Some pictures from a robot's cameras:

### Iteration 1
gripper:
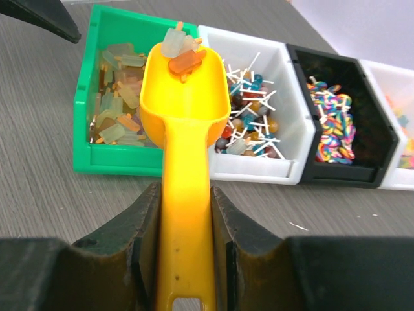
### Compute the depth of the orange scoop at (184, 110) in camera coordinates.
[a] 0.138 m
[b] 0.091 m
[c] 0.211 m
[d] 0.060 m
[c]

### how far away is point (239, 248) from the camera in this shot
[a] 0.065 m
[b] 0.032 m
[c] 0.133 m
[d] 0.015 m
[a]

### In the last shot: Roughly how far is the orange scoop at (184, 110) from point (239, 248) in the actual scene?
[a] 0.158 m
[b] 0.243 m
[a]


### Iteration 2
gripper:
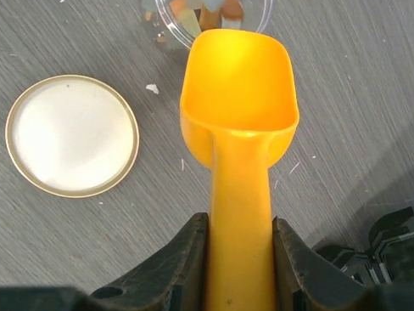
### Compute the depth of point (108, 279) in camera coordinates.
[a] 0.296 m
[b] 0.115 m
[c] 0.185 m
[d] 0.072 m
[a]


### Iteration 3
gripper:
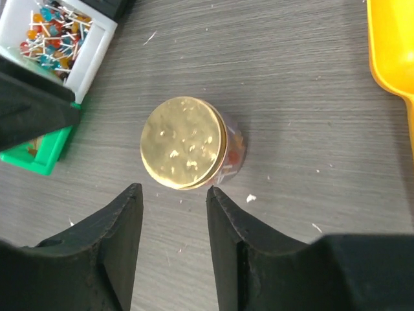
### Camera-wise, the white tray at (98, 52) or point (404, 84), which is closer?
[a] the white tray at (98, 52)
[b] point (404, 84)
[b]

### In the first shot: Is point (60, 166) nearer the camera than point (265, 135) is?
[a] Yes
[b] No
[a]

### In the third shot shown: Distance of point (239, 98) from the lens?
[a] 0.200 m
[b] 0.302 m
[b]

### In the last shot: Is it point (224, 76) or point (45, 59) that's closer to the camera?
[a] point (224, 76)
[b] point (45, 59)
[a]

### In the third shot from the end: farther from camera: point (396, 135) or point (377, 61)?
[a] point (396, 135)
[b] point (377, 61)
[b]

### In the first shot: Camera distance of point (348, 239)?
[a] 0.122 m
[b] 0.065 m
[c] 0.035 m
[c]

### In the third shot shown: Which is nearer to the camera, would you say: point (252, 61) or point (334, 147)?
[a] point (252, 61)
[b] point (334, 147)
[b]

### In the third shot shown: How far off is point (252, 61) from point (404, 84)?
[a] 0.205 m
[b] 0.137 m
[b]

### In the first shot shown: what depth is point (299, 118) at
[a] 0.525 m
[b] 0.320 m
[b]

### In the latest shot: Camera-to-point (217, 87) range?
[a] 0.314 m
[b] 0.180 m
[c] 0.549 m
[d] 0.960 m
[a]

